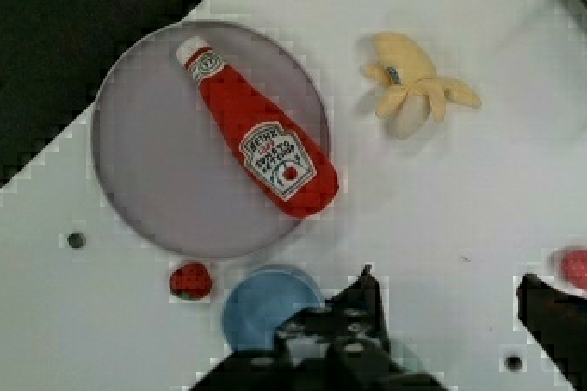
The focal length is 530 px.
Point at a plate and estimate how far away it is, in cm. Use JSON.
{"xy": [138, 173], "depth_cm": 55.5}
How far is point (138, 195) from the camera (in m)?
0.556
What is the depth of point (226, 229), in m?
0.570
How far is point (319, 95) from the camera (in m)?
0.568
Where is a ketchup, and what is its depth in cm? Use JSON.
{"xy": [260, 147], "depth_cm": 51.1}
